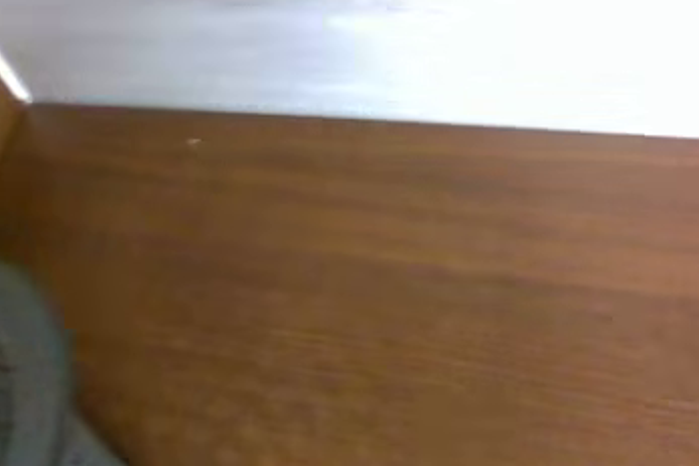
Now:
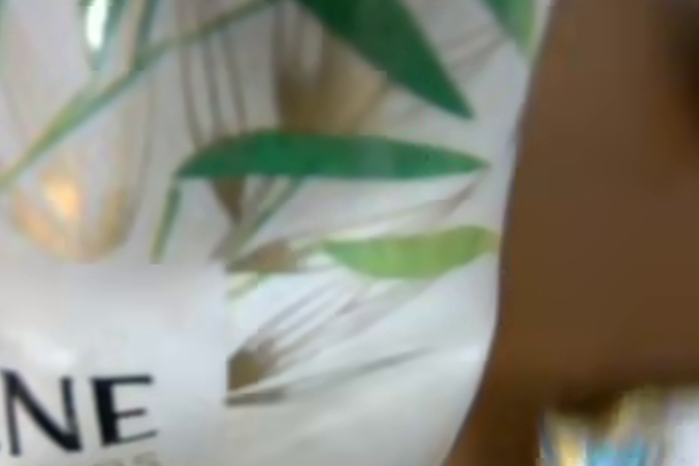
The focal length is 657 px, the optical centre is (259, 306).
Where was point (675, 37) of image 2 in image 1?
out of view
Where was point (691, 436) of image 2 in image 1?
out of view
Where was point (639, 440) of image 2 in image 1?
out of view
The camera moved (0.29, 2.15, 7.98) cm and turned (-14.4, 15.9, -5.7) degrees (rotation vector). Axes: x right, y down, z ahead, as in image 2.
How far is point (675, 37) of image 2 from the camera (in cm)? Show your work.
Same point in image 1: out of view, so can't triangulate
Depth ≈ 47.4 cm
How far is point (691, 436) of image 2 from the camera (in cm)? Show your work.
Same point in image 1: out of view, so can't triangulate
Depth ≈ 37.7 cm
